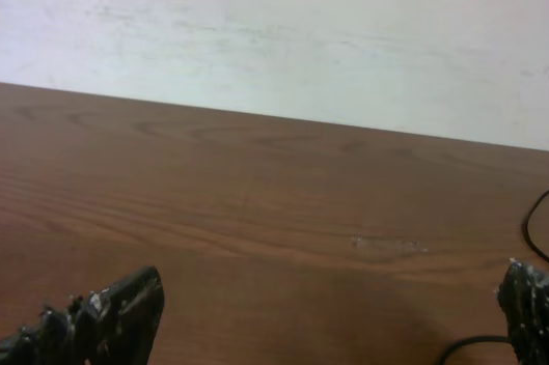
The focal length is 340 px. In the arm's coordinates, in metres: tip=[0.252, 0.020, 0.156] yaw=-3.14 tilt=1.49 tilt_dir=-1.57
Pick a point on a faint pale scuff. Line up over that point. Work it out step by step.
Faint pale scuff: at (386, 246)
Spot straight below the gripper: below the picture
Offset right in the picture ≈ 0.073 m
Offset up in the picture ≈ 0.210 m
Picture right, in the arm's axes = (cos(yaw), sin(yaw)) = (cos(-3.14), sin(-3.14)) = (-1.000, -0.002)
Picture up, in the arm's axes = (-sin(yaw), cos(yaw)) = (0.002, -1.000)
Move = offset right × picture right + offset up × picture up = 0.073 × (-1.000, -0.002) + 0.210 × (0.002, -1.000) = (-0.073, -0.210) m
Goal = tip + move = (0.252, 0.020) + (-0.073, -0.210) = (0.179, -0.190) m
Length of the move = √((-0.073)² + (-0.210)²) = 0.222 m
Already lined up (within 0.02 m)? 0.222 ≥ 0.02, so no
